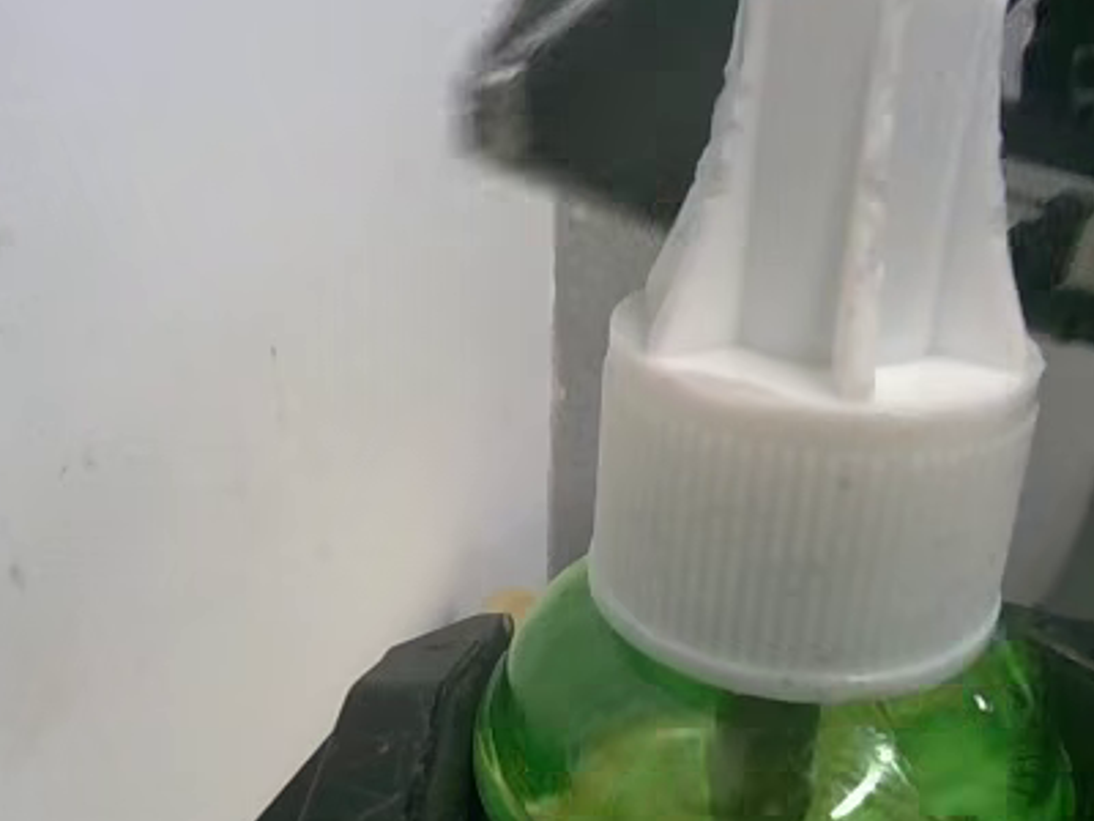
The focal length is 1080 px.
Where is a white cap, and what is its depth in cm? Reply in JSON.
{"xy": [824, 373], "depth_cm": 5.9}
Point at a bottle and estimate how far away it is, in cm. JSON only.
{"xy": [775, 778], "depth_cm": 6.6}
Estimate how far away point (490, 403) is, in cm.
57.6
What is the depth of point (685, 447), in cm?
6.1
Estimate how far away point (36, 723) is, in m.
0.264
